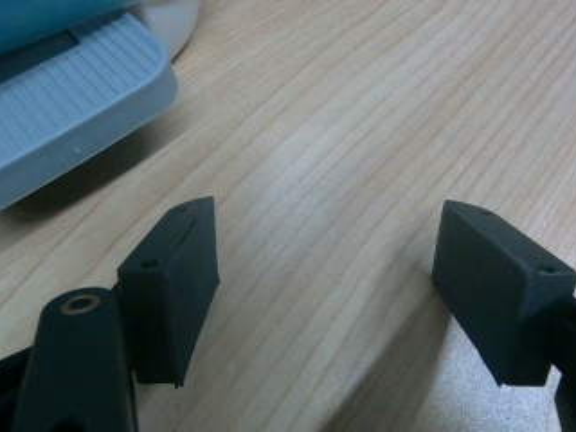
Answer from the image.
Which is farther out, point (371, 98) or point (213, 224)?
[A] point (371, 98)
[B] point (213, 224)

A

Along the viewing direction, how far away is point (238, 405)?
[A] 1.9 centimetres
[B] 4.2 centimetres
[C] 9.1 centimetres

C

Depth of point (431, 400) from the viewer?
[A] 19.3 centimetres
[B] 9.1 centimetres

B

Estimate depth: point (537, 409).
[A] 15.0 centimetres
[B] 8.8 centimetres

B

how far is point (537, 409) from point (213, 224) in real life
[A] 17.2 centimetres
[B] 4.3 centimetres
[C] 8.6 centimetres

C

